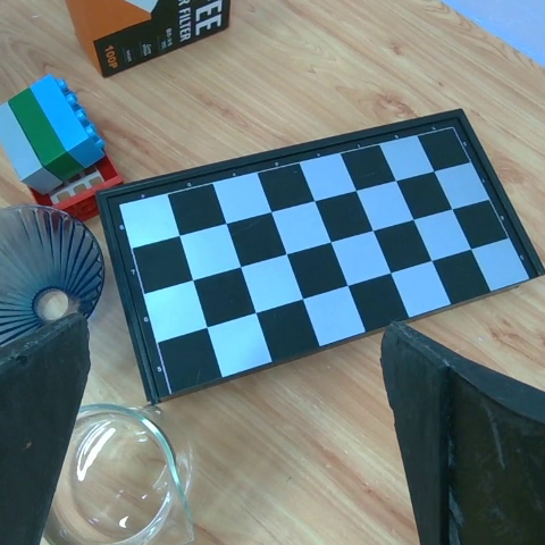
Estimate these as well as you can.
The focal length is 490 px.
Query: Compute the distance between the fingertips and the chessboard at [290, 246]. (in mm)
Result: That's about 218 mm.
